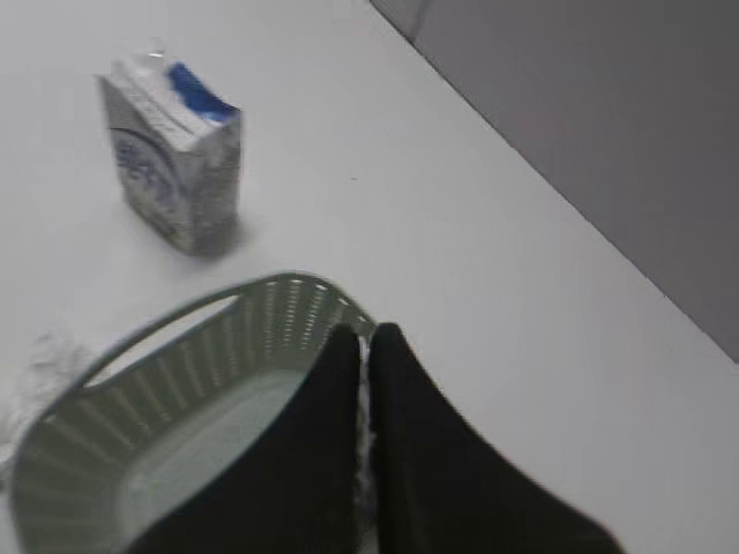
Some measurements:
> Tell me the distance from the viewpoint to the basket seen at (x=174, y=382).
~259mm.
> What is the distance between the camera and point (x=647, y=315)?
~375mm.
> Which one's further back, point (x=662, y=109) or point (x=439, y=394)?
Point (x=662, y=109).
